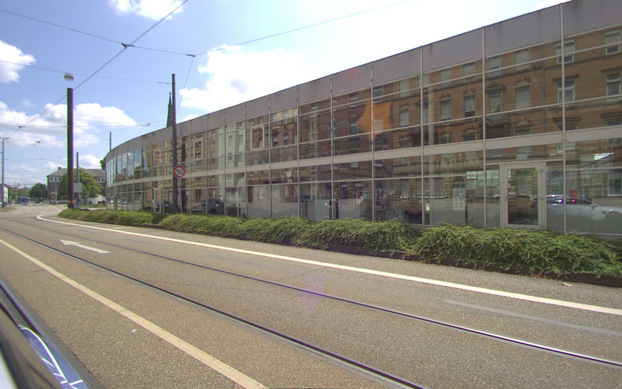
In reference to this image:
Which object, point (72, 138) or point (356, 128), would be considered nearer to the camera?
point (356, 128)

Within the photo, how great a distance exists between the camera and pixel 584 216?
10163mm

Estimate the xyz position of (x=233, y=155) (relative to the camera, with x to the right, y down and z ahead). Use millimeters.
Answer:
(-4596, -2303, 20430)

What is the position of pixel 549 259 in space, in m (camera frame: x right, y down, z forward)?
(4.58, 1.21, 6.09)

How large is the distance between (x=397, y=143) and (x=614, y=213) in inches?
662

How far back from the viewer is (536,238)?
21.3 ft

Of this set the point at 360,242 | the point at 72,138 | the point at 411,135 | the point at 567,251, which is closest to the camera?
the point at 567,251

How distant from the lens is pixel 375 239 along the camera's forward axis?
8.50m

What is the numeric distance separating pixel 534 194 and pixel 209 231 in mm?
11791

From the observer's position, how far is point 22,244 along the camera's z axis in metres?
11.2

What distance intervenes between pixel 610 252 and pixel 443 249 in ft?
9.11

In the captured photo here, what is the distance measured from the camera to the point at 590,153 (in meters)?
24.8

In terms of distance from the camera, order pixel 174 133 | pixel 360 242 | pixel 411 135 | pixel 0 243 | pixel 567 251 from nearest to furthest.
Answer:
pixel 567 251 → pixel 360 242 → pixel 0 243 → pixel 174 133 → pixel 411 135

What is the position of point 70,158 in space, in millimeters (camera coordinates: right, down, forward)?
(-24158, -3449, 33085)

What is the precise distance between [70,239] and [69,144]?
86.4ft

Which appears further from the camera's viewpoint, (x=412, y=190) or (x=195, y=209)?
(x=412, y=190)

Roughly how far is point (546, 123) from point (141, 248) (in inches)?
969

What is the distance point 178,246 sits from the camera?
10280mm

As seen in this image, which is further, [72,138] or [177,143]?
[72,138]

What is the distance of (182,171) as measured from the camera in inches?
634

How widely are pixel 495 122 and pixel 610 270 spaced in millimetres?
19042

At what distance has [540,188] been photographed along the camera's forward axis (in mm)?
10144

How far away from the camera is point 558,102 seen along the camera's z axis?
9863mm
